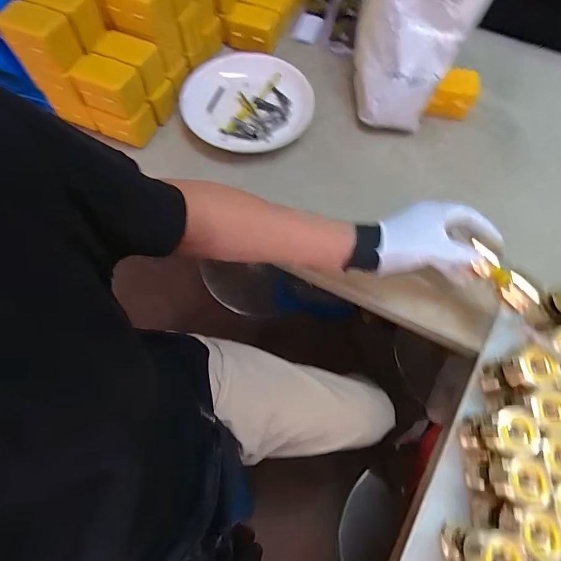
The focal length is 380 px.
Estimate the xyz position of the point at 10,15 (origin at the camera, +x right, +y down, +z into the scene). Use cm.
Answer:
(-33.5, -32.8, 47.0)

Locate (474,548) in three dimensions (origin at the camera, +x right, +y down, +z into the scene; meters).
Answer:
(0.177, 0.244, 0.345)

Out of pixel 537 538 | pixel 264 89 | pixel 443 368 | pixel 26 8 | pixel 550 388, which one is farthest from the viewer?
pixel 443 368

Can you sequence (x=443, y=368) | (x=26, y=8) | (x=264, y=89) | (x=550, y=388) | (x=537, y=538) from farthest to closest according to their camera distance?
(x=443, y=368) → (x=264, y=89) → (x=26, y=8) → (x=550, y=388) → (x=537, y=538)

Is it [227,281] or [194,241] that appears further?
[227,281]

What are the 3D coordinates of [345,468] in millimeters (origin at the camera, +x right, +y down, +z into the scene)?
(192, 559, 1127)

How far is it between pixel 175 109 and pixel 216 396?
18.02 inches

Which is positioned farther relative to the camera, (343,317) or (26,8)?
(343,317)

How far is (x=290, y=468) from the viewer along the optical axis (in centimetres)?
116.5

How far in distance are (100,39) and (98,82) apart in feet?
0.22

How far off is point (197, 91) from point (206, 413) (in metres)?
0.50

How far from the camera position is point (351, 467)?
112.2 centimetres

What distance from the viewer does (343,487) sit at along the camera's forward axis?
1094 millimetres

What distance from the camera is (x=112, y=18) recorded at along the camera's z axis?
1.702 feet

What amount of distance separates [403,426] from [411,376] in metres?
0.14

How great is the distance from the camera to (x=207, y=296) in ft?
3.90

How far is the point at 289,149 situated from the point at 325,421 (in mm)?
428

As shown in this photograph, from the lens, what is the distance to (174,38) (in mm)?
555

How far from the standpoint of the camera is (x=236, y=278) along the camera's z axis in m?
1.19

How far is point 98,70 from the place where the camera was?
516 mm

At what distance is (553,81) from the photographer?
64.5 cm

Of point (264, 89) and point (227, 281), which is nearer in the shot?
point (264, 89)

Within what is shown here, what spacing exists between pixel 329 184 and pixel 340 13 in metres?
0.35
